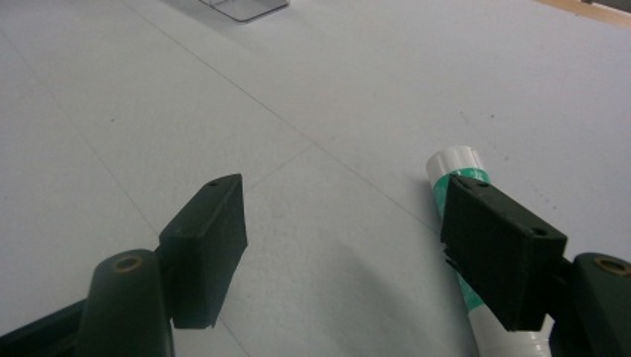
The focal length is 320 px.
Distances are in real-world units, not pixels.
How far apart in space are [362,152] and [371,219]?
0.044 m

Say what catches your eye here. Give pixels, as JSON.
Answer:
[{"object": "tube", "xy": [454, 168]}]

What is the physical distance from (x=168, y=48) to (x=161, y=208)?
14.8cm

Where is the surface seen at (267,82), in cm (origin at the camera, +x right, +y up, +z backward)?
(-3.2, 6.5, -21.9)

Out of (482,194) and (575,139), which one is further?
(575,139)

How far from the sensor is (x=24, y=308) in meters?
0.124

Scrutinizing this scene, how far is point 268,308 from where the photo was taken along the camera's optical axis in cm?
12.8

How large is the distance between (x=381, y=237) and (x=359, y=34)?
0.184 meters

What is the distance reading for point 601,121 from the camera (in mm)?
207

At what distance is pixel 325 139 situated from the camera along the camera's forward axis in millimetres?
188

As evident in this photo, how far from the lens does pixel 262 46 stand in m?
0.248

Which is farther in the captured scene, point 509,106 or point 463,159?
point 509,106

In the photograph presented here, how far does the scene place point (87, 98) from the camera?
203 mm

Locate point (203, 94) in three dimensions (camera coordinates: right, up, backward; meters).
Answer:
(-0.073, 0.054, -0.210)

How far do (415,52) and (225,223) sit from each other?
22.5cm

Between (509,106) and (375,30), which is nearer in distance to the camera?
(509,106)

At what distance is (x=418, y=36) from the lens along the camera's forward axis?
26.5 centimetres

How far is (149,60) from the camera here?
9.13 inches
